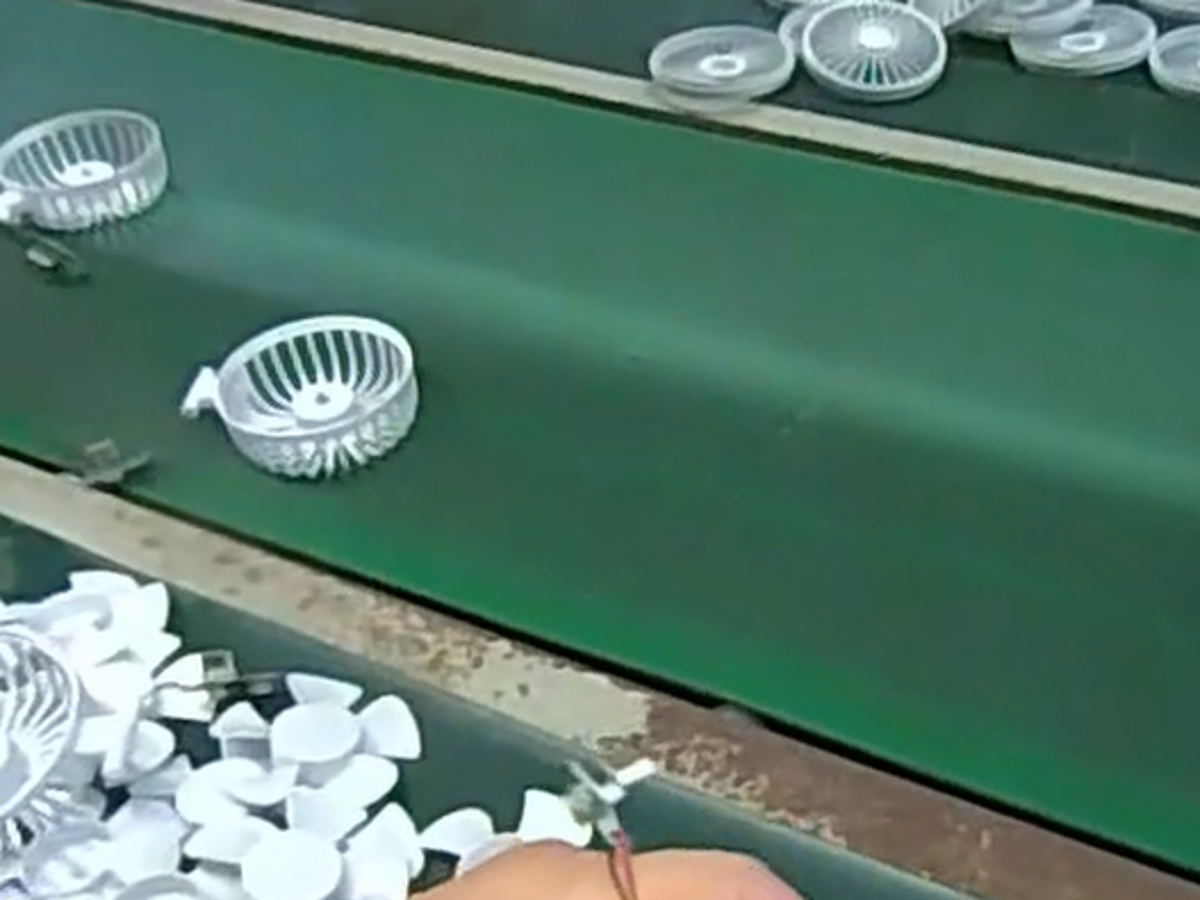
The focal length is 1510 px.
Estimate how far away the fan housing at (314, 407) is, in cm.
70.4
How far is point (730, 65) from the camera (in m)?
0.913
